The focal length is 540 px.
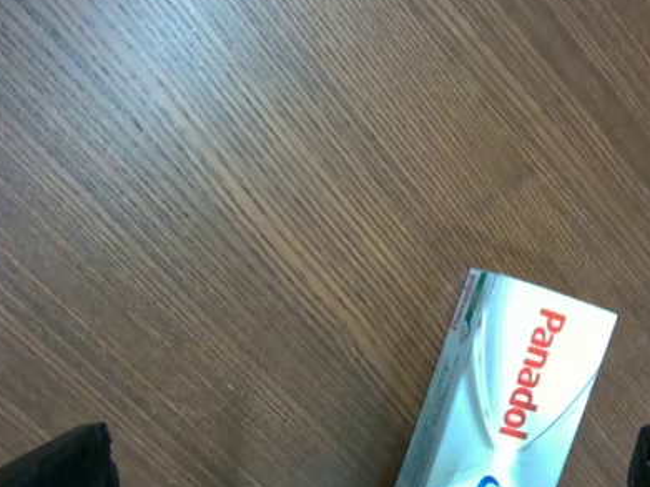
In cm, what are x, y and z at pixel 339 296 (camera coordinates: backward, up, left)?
(-20.1, -2.0, -0.6)

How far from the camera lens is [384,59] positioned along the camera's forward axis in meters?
0.198

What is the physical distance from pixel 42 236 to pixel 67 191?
1.7 centimetres

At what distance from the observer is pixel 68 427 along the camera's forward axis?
194mm

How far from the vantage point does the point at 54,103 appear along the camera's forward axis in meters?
0.190

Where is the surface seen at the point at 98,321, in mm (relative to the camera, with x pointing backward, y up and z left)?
(-194, -27, 78)

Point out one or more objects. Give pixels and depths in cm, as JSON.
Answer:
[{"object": "Panadol box", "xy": [507, 411], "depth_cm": 18.3}]

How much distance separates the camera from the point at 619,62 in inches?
8.12

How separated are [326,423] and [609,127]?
16.1 cm

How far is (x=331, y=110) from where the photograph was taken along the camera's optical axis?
19.8 centimetres

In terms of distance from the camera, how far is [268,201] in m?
0.197

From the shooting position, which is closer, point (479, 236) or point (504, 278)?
point (504, 278)

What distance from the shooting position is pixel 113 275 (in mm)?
193

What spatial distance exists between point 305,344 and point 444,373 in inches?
2.08

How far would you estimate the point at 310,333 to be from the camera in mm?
200
